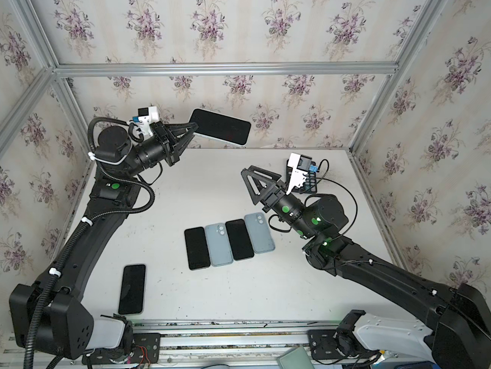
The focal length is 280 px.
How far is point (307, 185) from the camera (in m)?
1.09
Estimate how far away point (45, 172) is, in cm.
94.7
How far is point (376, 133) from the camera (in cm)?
117.0
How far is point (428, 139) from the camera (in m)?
0.88
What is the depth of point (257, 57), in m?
1.00
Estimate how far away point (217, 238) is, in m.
0.95
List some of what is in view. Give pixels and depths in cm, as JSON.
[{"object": "black phone", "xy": [131, 301], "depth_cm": 80.7}, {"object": "green wallet pouch", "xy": [297, 368], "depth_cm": 70.8}]
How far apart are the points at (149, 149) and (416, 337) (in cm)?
62.0
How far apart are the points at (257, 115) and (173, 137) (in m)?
0.65
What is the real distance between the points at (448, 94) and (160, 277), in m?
1.03
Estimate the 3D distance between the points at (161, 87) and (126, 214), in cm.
67.5
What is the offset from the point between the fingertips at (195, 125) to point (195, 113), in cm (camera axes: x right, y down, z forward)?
-0.3, -3.3, 2.1
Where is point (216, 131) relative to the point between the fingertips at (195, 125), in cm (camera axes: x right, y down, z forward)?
4.9, 1.4, -0.4
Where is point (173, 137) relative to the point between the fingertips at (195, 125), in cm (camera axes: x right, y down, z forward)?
-4.6, 3.3, -4.2
